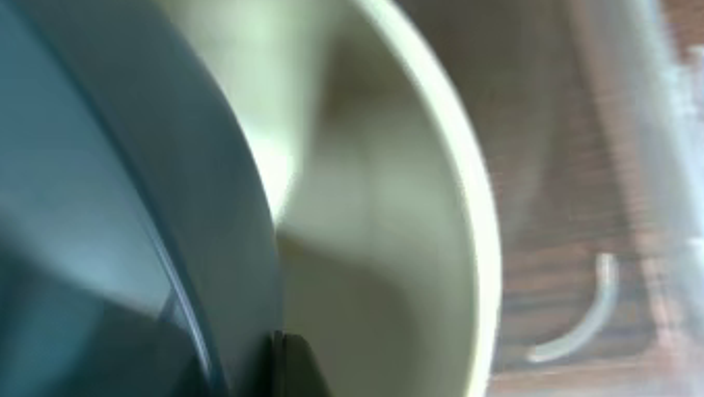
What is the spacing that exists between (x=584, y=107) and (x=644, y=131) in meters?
0.016

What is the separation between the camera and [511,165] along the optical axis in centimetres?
20.1

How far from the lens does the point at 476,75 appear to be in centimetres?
19.6

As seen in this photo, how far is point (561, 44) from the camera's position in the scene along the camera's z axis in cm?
18.8

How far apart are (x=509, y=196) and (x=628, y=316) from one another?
0.045m

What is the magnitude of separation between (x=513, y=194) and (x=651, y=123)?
0.128ft

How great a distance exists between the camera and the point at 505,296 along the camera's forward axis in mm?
212

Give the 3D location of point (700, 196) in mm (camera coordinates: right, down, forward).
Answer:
(88, -1, 191)

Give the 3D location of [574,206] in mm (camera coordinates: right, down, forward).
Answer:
(59, 2, 200)

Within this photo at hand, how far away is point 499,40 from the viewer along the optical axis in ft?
0.629

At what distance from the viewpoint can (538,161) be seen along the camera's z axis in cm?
19.8

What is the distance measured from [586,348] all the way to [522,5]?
0.323ft

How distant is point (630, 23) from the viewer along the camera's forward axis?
0.183 metres

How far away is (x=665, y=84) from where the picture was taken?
185 millimetres

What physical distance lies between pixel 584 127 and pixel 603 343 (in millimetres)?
62

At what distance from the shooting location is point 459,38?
0.636ft

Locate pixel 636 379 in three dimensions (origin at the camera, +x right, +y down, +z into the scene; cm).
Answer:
(7.7, 4.9, 20.9)
